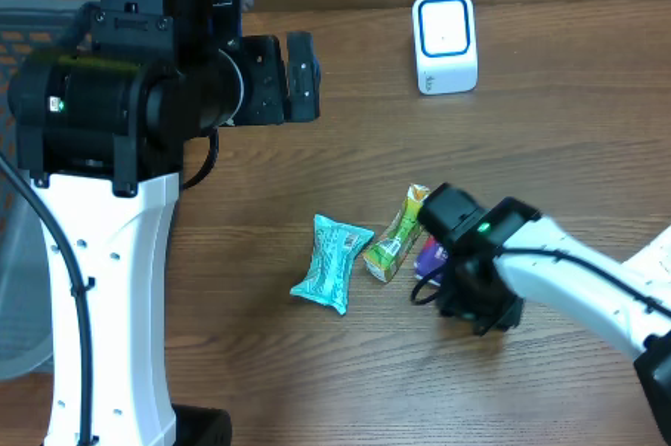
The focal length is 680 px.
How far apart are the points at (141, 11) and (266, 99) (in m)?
0.14
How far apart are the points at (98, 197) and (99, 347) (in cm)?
8.5
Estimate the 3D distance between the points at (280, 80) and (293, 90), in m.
0.02
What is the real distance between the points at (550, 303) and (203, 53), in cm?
33.7
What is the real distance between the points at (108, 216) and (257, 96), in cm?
19.2
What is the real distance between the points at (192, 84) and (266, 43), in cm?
13.0
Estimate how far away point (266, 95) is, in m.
0.52
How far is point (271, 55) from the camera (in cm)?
50.6
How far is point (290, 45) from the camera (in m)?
0.53
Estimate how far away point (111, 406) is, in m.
0.38
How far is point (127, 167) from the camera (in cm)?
34.8
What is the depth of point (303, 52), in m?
0.53
